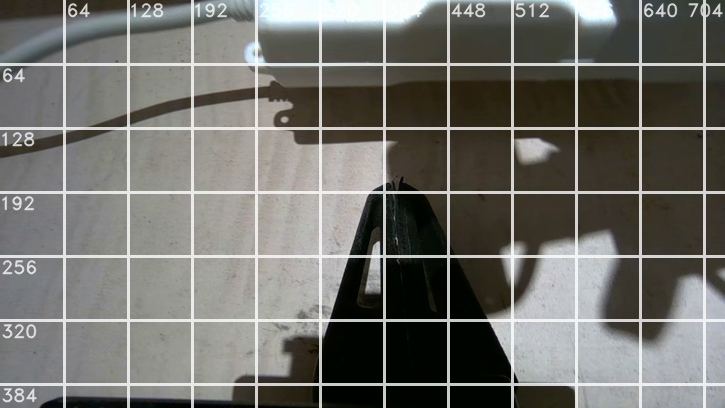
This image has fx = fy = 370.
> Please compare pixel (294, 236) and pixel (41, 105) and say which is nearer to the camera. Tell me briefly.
Should be pixel (294, 236).
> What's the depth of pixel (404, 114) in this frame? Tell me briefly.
Estimated at 15.5cm.
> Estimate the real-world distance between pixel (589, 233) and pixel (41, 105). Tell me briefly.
It comes to 24.2cm.
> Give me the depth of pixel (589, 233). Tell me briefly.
13.2cm.
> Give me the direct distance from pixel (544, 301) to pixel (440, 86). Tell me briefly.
The distance is about 9.4cm.
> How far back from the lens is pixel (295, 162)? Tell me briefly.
That's 15.1cm.
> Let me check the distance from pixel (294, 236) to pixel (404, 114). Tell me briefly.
It's about 6.8cm.
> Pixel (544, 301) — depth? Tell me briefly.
12.5cm from the camera.
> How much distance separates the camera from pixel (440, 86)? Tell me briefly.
Around 15.8cm.
